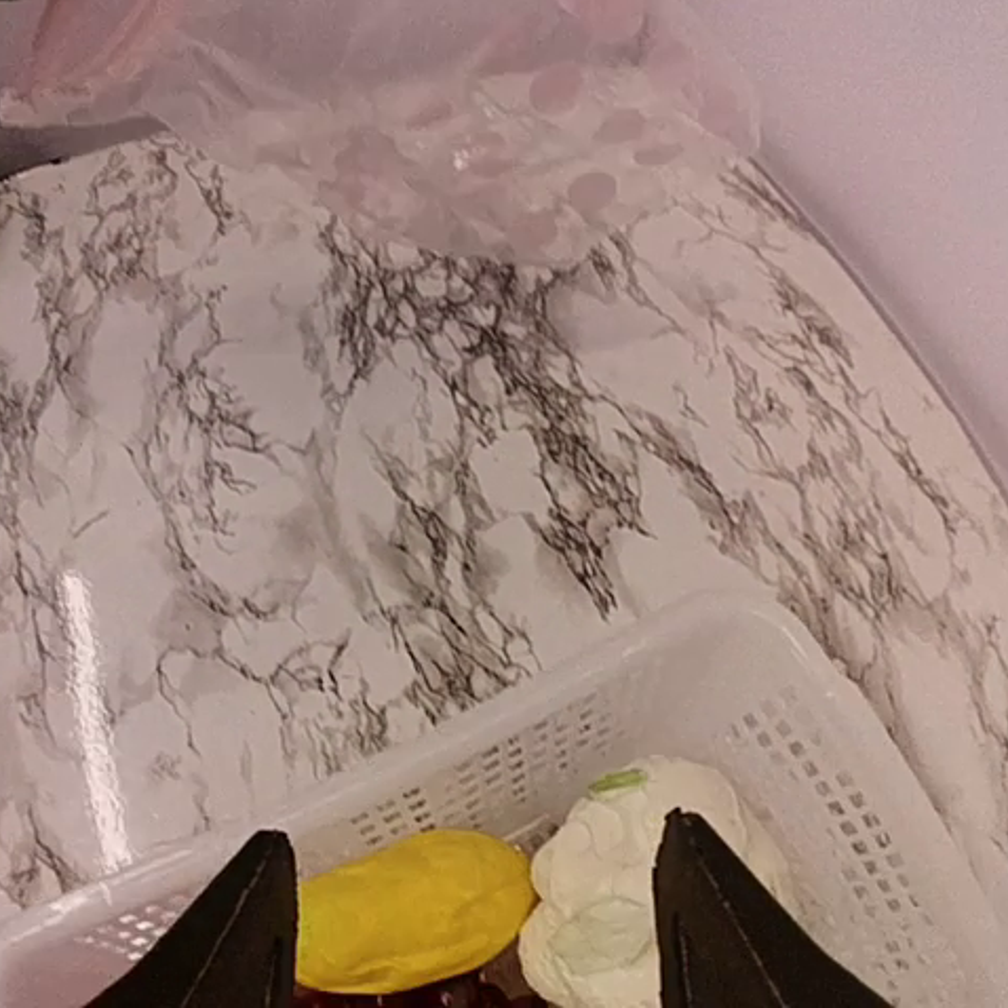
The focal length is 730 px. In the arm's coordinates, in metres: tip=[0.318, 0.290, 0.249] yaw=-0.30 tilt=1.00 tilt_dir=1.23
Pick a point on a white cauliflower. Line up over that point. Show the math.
White cauliflower: pixel (589, 939)
Going straight down, the gripper lands at: (435, 880)
Offset right in the picture ≈ 0.055 m
Offset up in the picture ≈ -0.024 m
Picture right, in the arm's axes = (cos(yaw), sin(yaw)) = (cos(-0.30), sin(-0.30)) = (0.955, -0.296)
Picture up, in the arm's axes = (-sin(yaw), cos(yaw)) = (0.296, 0.955)
Move = offset right · picture right + offset up · picture up = 0.055 · (0.955, -0.296) + (-0.024) · (0.296, 0.955) = (0.045, -0.039) m
Goal = tip + move = (0.318, 0.290) + (0.045, -0.039) = (0.363, 0.251) m
Distance to move = √(0.045² + (-0.039)²) = 0.060 m
Lined up to begin with (within 0.02 m)? 0.060 ≥ 0.02, so no
